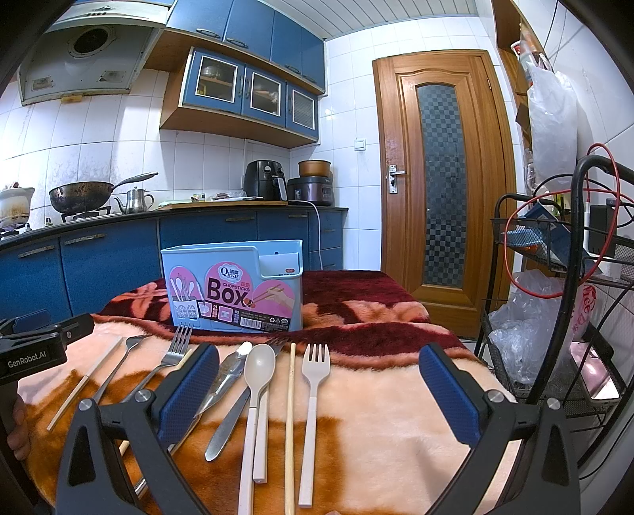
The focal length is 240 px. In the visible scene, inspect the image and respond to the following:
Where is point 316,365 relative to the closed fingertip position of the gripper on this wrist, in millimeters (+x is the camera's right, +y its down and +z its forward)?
(-2, 47, 84)

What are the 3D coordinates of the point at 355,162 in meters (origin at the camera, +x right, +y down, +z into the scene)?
(0.263, -0.781, 1.542)

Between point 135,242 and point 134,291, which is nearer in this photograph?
point 134,291

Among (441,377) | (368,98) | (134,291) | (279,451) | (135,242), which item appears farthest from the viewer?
(368,98)

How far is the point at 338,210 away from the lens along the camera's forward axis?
5.218 feet

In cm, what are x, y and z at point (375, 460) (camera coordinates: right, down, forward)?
(3.4, 11.0, 11.0)

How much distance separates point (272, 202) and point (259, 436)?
1.072 meters

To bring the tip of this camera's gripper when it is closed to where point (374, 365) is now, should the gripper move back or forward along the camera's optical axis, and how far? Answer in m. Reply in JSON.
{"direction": "forward", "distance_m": 0.086}

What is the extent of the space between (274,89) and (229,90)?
36.5cm

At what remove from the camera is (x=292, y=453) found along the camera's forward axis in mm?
117

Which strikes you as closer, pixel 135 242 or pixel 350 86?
pixel 135 242

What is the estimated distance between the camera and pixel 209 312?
28.5 cm

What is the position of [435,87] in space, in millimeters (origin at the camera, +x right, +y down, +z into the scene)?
(737, -1172, 1041)

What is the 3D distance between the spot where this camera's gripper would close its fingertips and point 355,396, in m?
0.081

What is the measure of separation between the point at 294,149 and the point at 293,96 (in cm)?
50.5

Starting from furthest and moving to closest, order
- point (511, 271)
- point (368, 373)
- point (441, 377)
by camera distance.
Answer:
point (511, 271)
point (368, 373)
point (441, 377)

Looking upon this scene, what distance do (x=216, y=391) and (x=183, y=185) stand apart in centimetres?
137.9

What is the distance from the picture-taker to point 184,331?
0.249m

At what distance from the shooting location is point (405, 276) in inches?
56.54

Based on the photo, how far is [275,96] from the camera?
1238 mm

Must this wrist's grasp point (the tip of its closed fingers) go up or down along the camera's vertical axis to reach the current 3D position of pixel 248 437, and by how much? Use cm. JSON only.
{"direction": "down", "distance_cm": 6.5}

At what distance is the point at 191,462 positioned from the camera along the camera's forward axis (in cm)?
10.1

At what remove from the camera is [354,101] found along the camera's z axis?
1417 mm

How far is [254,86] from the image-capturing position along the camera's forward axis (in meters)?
1.090

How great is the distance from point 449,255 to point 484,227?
276 mm

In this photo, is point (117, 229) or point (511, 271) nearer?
point (117, 229)

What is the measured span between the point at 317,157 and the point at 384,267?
38.30 inches
